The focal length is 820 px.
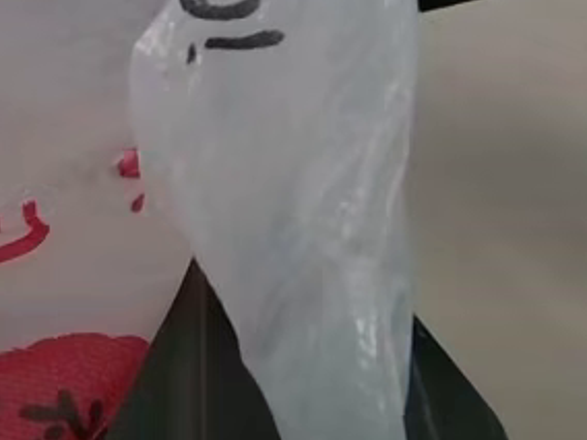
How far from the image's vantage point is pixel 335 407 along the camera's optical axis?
0.215 ft

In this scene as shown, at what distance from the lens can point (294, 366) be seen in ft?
0.218

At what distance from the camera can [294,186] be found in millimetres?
68

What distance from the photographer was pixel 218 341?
0.069m

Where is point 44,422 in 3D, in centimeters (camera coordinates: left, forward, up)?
(2.6, 8.3, -2.1)

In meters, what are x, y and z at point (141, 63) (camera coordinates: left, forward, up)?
(0.015, 0.078, 0.015)

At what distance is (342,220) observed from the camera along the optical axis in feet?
0.221

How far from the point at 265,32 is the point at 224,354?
0.092 feet

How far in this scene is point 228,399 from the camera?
0.215 feet

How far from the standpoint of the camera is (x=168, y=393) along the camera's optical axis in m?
0.066

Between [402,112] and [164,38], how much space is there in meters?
0.023

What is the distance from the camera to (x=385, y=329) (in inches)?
2.63

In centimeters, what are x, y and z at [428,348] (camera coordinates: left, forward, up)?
(-1.1, 7.1, -1.1)

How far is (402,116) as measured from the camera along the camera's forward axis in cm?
7.3
